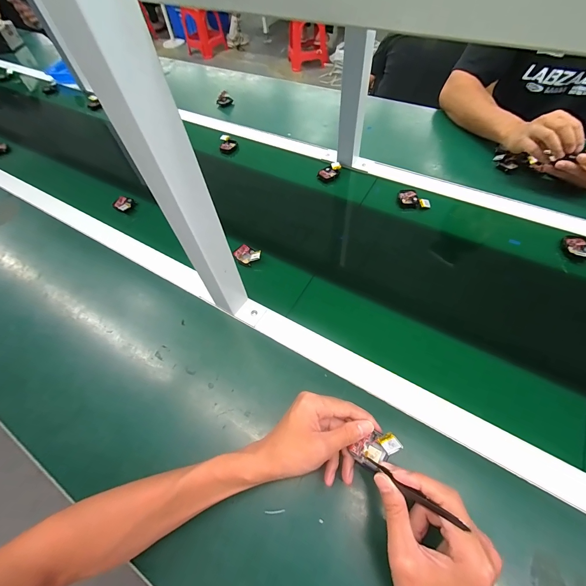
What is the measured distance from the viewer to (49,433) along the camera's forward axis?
395 mm

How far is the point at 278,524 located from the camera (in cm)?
32.7

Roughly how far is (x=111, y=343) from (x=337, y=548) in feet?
1.369

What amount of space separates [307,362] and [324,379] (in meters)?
0.033

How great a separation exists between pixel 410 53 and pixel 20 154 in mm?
1670

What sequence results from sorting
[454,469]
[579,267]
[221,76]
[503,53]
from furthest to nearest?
1. [221,76]
2. [503,53]
3. [579,267]
4. [454,469]

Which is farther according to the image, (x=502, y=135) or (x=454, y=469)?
(x=502, y=135)

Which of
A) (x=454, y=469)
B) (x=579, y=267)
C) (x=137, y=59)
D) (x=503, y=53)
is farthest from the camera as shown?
(x=503, y=53)

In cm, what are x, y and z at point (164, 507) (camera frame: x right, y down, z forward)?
(-13.3, 22.1, 29.7)

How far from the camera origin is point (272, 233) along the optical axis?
23.59 inches

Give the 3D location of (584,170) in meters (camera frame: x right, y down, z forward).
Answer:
(0.523, -0.220, 0.518)

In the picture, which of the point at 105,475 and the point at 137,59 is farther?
the point at 105,475

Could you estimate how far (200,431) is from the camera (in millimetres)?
383

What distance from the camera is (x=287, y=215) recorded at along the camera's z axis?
23.60 inches

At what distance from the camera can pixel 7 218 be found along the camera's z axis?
63.8cm

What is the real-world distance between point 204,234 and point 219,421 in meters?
0.246

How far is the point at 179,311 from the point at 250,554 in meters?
0.333

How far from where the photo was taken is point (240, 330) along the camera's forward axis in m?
0.453

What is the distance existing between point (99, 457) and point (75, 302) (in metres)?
0.271

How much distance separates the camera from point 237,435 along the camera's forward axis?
37.6 centimetres

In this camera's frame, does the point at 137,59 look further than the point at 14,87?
No

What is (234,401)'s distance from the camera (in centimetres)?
40.1

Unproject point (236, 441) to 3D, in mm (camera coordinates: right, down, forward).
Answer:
(-73, 192, 372)
